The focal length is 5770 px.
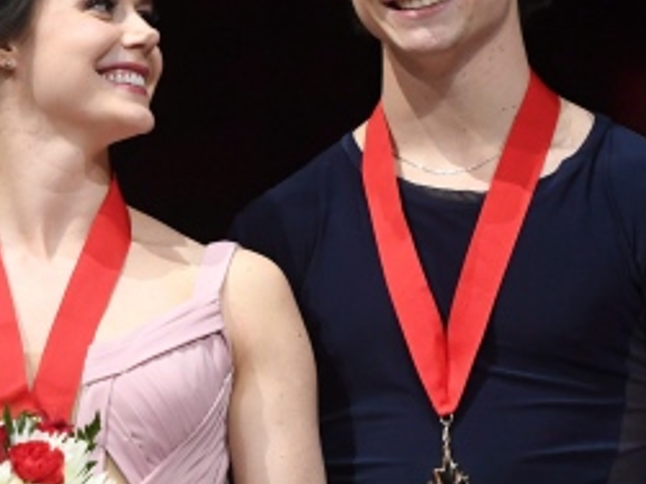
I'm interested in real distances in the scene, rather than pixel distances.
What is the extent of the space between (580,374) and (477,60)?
574 mm

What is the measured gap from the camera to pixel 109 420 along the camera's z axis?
8.41 m

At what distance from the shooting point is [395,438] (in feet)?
29.2

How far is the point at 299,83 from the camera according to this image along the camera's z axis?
1668 centimetres

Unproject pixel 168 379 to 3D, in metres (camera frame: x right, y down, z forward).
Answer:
(-0.23, 0.20, 8.43)

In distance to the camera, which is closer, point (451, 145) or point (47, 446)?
point (47, 446)

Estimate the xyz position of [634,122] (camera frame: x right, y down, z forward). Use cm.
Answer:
(80, -31, 1483)

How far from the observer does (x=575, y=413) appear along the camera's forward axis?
29.2 ft

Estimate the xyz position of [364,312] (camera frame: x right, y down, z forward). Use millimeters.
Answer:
(64, 111, 9042)

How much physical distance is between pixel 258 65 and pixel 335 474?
26.1ft

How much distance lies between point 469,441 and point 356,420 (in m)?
0.21

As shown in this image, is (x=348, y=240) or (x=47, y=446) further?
(x=348, y=240)

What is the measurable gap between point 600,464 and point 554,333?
214 millimetres

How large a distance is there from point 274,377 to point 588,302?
612 millimetres

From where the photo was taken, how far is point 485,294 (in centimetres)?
894

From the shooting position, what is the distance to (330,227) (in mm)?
9267

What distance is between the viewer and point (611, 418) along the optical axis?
8.93 meters

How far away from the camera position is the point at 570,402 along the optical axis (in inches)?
351

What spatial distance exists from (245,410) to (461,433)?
475 millimetres

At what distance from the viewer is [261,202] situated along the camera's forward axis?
948cm
